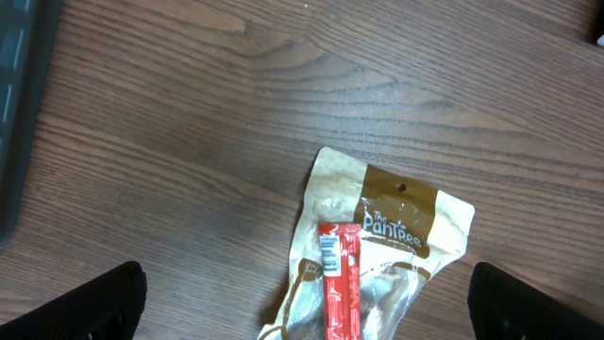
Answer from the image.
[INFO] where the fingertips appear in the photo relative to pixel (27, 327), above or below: above
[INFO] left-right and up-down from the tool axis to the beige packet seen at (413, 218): 9.4 cm to the right, 7.7 cm down
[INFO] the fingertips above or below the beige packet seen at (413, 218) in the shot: below
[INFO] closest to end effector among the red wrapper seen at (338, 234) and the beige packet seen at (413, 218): red wrapper
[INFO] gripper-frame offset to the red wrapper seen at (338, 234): 2.9 cm to the right, 8.1 cm down, 12.6 cm forward
